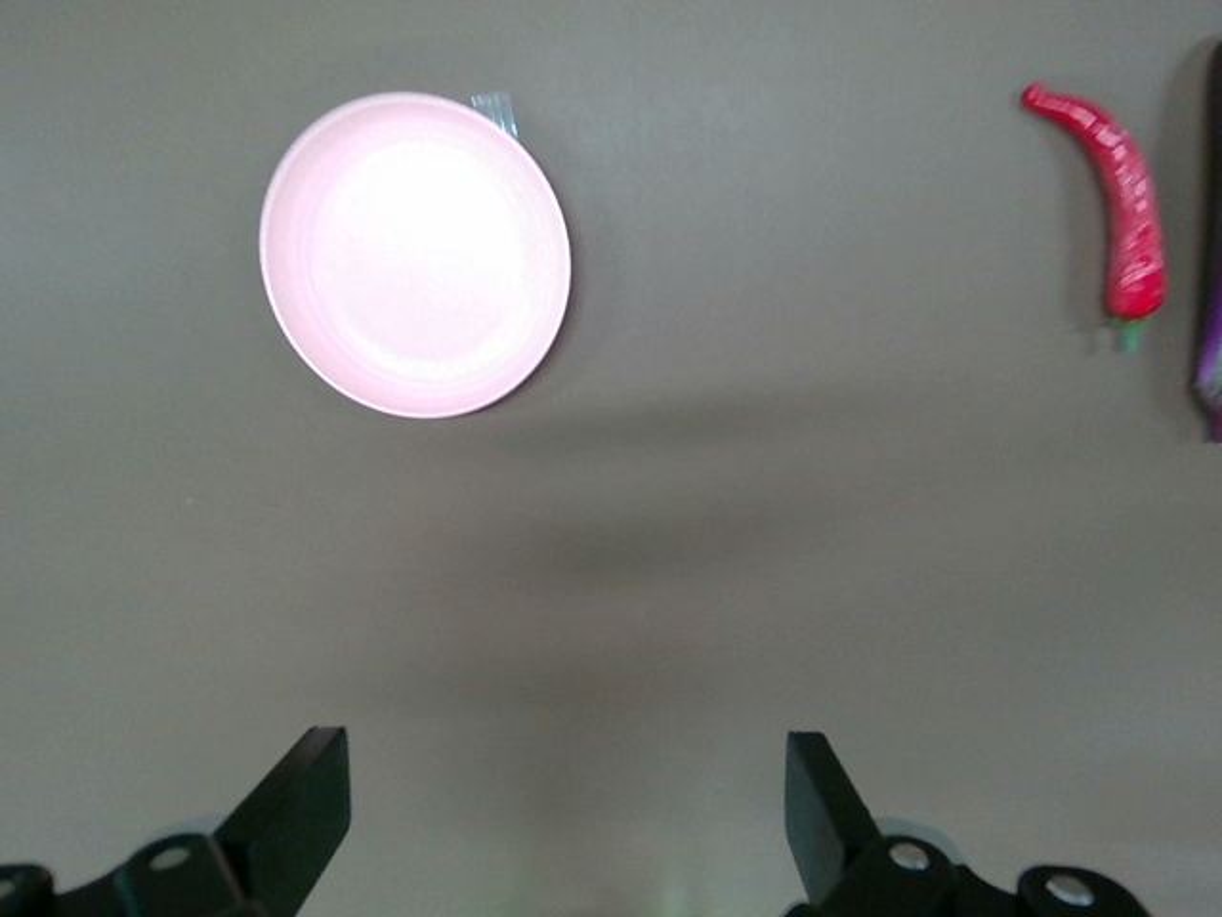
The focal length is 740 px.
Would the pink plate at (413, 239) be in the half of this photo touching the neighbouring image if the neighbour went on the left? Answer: Yes.
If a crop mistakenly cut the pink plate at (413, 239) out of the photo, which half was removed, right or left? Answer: Left.
